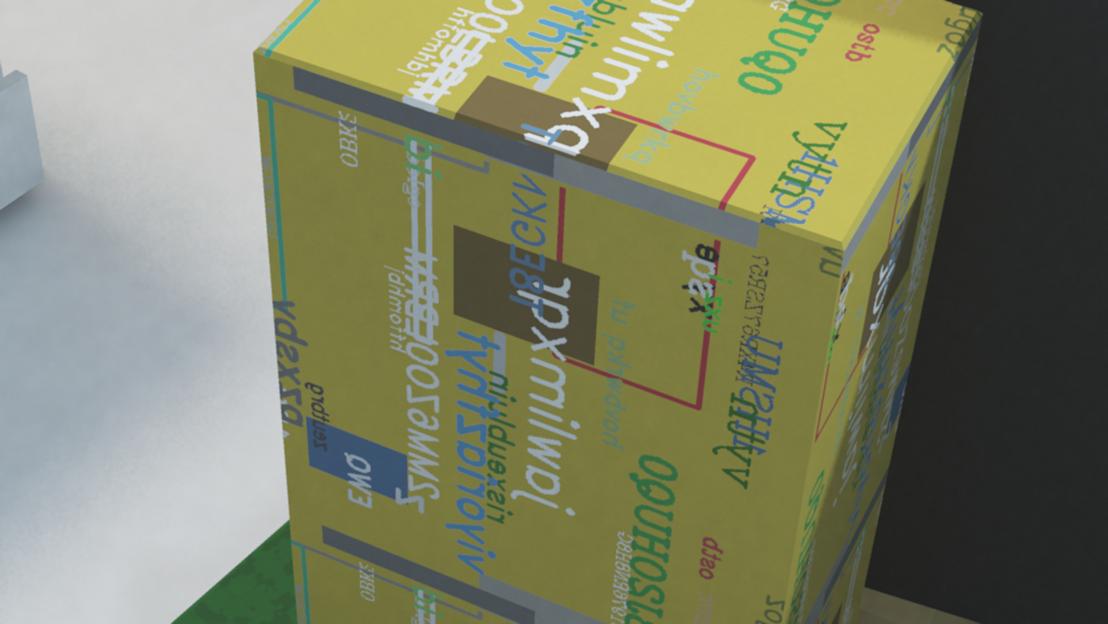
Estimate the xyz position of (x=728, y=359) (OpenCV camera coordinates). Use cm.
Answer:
(2.5, 0.7, 32.0)

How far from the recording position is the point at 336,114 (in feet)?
1.06

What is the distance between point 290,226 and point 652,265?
0.06 m

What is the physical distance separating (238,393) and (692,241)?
1303 mm

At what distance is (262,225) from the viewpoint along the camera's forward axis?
5.631 ft

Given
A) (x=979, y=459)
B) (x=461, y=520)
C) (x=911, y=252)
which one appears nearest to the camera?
(x=911, y=252)

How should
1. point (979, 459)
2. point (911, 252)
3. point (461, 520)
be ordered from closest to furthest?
point (911, 252) → point (461, 520) → point (979, 459)

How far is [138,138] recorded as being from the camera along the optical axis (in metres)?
1.79

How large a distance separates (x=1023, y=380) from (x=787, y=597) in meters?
0.09

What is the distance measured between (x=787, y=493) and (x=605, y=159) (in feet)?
0.20

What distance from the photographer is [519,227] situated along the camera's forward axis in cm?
32.2

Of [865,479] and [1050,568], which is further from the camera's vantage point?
[1050,568]

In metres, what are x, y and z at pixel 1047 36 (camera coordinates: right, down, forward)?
(0.081, -0.045, 0.358)

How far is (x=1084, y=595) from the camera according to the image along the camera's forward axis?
1.445 feet

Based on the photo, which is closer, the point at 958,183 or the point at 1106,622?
the point at 958,183

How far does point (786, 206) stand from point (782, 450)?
0.04m

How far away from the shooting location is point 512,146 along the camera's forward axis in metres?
0.31

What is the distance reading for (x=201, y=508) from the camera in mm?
1505

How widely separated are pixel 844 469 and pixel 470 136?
3.57 inches

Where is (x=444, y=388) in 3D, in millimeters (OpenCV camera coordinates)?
(-18, 12, 353)

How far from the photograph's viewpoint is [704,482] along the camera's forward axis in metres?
0.34

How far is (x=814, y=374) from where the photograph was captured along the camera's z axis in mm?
314

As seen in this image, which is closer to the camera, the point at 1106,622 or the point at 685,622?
the point at 685,622
